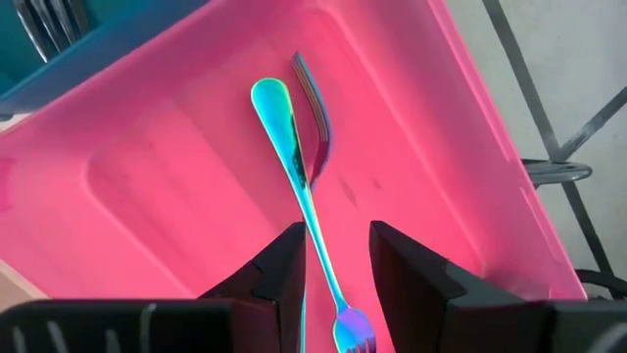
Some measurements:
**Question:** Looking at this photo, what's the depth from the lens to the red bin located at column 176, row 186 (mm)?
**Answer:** About 171 mm.

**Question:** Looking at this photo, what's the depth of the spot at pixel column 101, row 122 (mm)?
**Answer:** About 155 mm.

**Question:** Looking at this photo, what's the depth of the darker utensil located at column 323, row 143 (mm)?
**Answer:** About 187 mm.

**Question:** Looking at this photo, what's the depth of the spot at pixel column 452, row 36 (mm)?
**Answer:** About 144 mm.

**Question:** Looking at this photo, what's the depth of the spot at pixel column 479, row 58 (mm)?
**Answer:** About 1246 mm.

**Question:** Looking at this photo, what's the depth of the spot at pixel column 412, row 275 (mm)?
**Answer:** About 73 mm.

